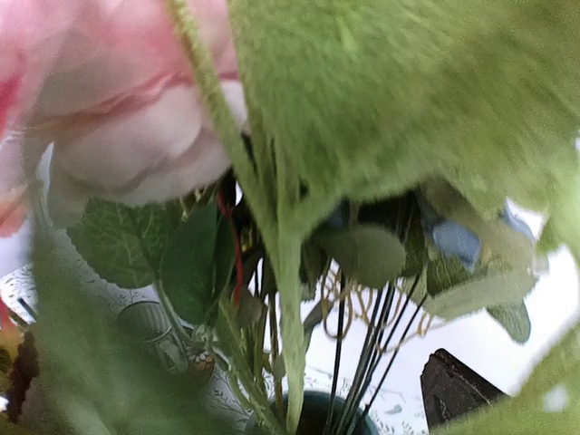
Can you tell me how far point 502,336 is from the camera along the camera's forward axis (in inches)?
11.28

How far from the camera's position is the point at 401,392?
1.211 ft

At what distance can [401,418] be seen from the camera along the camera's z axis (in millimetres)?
330

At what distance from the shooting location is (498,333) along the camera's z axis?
0.29m

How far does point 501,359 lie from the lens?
0.965 feet

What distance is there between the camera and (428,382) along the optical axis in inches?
3.57

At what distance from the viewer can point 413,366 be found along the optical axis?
0.35 meters

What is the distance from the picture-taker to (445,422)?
0.250 ft

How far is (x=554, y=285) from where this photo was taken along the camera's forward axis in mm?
245
